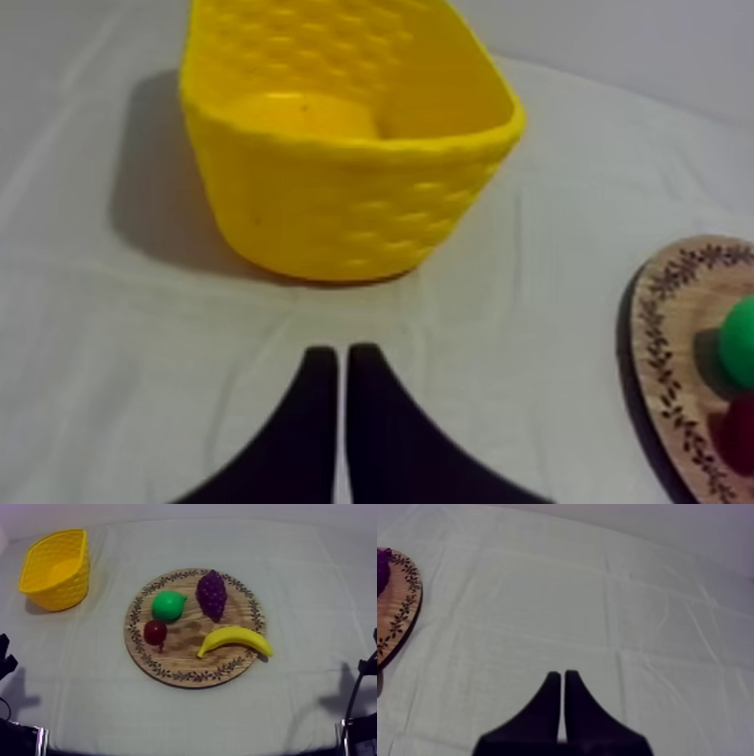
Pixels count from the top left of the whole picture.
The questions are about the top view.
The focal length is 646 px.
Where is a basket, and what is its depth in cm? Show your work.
Position in the image: (351, 185)
Edges: (184, 123), (524, 123)
Size in the image = 524 - 184 = 340 px
Physical size ≈ 17.9 cm
Distance = focal length · physical size / size in the image = 646 · 17.9 / 340 = 34.0 cm
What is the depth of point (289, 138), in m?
0.287
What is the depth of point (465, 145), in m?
0.309
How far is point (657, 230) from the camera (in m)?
0.499
